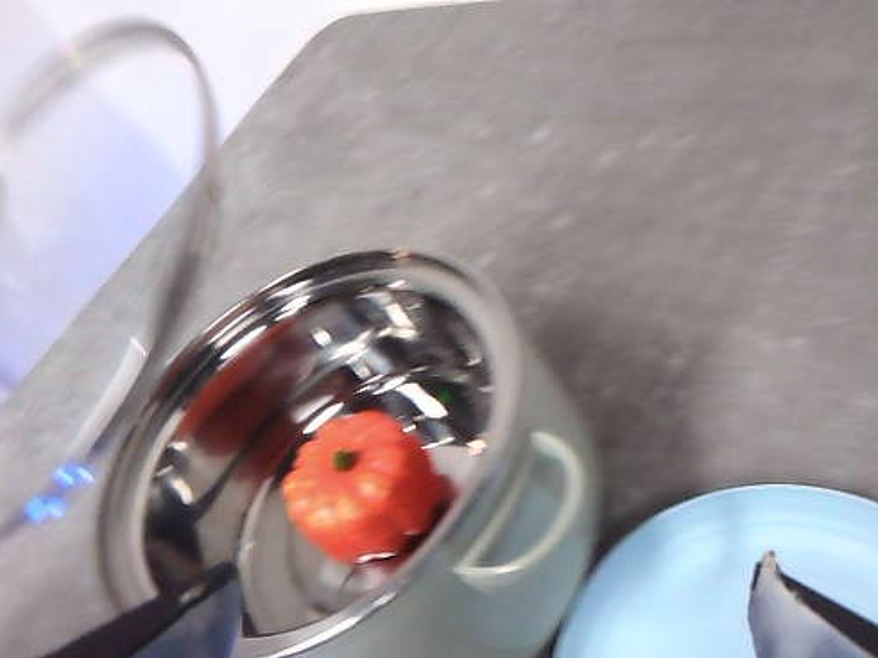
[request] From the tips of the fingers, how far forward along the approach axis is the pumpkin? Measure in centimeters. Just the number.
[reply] 24.0
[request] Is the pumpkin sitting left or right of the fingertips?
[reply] left
